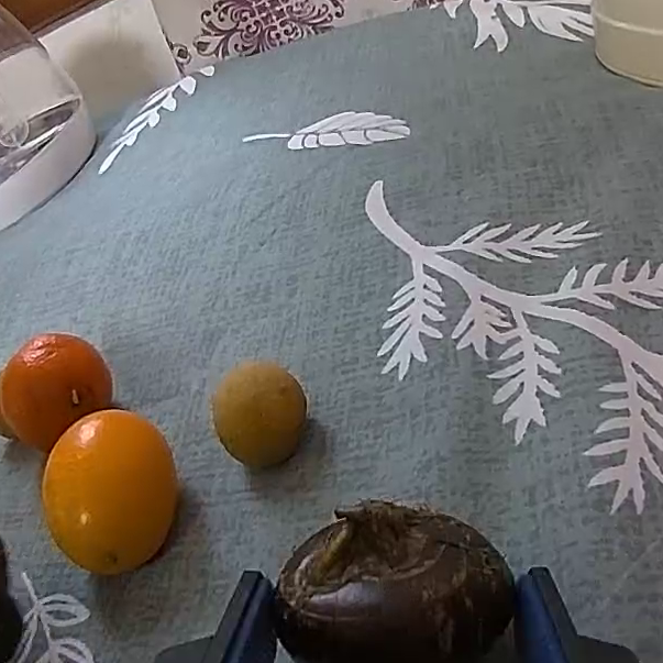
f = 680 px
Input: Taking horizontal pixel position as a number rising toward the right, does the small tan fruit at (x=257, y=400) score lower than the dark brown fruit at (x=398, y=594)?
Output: Yes.
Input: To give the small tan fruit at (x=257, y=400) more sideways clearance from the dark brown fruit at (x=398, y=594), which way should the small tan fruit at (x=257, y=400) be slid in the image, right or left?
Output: Left.
